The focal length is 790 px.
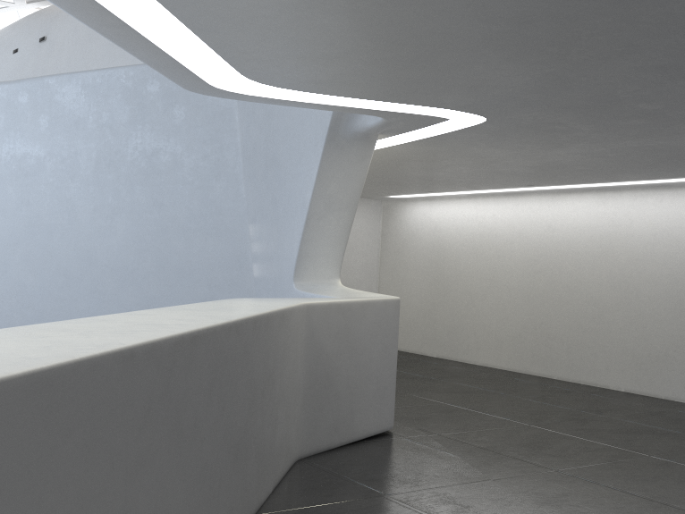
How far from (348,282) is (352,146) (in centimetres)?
985

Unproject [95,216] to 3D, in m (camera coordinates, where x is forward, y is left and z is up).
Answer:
(15.79, 4.99, 0.81)

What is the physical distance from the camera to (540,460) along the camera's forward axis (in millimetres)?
9104

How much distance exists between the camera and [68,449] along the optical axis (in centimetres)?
308

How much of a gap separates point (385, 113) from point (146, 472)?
5.89 metres

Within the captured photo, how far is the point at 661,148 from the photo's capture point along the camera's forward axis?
422 inches

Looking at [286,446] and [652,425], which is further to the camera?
[652,425]

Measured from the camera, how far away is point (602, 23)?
5628mm

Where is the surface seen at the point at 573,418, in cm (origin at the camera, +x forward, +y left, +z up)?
(1193, -342, -240)

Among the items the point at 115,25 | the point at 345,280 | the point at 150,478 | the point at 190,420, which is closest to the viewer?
the point at 150,478

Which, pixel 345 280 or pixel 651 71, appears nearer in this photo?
pixel 651 71

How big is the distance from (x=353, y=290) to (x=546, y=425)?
3.30 meters

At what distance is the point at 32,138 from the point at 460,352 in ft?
35.0

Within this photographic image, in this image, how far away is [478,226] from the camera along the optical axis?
18.2m

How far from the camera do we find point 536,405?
12.9 m

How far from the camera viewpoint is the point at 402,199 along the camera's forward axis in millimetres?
20281

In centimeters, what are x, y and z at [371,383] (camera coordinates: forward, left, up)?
(966, -35, -153)

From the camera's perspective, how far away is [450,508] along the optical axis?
7.07 meters

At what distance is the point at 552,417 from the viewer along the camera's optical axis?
39.3 ft

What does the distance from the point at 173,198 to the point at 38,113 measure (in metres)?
4.28

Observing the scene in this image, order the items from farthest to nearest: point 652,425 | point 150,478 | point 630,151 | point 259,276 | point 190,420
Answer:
point 259,276 > point 652,425 > point 630,151 > point 190,420 > point 150,478

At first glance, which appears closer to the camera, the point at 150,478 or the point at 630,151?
the point at 150,478

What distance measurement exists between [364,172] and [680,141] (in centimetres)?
403
